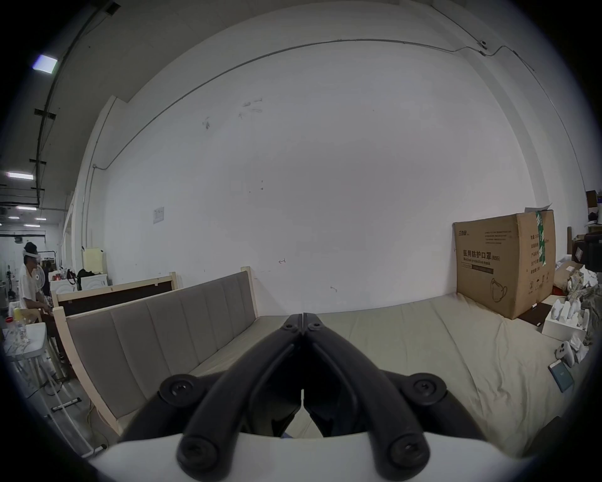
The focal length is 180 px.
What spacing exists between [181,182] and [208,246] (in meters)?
0.747

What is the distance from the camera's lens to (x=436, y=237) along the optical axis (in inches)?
39.35

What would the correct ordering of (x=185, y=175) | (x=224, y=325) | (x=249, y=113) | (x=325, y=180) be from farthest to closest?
(x=185, y=175) → (x=249, y=113) → (x=325, y=180) → (x=224, y=325)

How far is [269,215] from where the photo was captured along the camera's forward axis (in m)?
1.251

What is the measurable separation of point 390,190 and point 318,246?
24.50 inches

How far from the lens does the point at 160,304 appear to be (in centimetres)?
51.1

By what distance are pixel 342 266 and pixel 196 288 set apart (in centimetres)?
87.1

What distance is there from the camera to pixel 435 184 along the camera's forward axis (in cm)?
99.1

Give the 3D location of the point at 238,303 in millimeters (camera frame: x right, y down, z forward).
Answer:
(-391, 388, 1026)

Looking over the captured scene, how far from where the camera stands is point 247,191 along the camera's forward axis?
50.71 inches

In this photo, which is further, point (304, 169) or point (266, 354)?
point (304, 169)

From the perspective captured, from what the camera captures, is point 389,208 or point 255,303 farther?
point 255,303

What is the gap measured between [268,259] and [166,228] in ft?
3.907

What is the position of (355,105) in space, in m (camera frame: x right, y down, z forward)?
(0.429, -1.086, 1.114)

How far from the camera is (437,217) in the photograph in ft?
3.269

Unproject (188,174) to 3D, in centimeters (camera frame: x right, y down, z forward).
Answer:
(-109.4, -65.6, 142.8)

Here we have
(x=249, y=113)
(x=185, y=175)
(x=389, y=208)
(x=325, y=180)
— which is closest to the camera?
(x=389, y=208)

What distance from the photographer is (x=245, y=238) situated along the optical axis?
1289mm

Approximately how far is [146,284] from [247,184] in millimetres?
1208

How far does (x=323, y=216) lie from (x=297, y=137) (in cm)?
65.0

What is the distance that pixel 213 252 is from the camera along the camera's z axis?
135.0 cm

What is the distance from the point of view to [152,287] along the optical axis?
1.158 metres

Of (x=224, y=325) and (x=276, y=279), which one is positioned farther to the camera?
(x=276, y=279)
